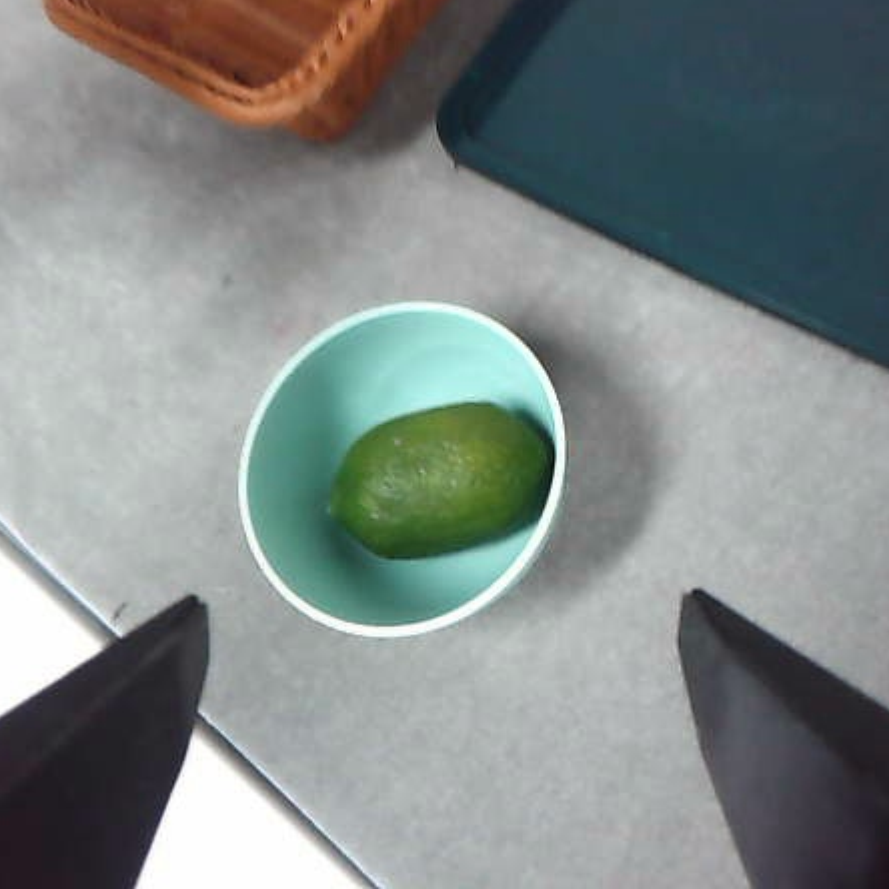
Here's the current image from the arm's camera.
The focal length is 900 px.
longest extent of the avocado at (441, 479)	83 mm
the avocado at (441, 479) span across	54 mm
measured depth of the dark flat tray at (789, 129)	365 mm
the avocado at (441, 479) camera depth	309 mm
